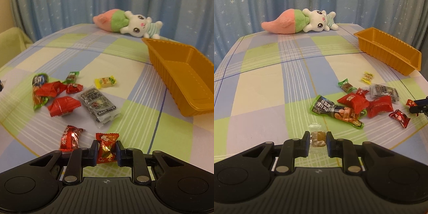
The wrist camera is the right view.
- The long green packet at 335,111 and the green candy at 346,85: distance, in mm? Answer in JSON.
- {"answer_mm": 91}
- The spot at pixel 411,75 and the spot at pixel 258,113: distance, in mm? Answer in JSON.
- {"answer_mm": 519}
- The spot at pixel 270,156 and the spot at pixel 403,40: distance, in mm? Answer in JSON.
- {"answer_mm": 1477}
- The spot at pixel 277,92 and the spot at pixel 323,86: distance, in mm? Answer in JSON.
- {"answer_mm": 119}
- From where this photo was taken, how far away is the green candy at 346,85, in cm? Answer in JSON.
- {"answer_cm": 30}
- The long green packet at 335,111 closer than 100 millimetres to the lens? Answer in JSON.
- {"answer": false}
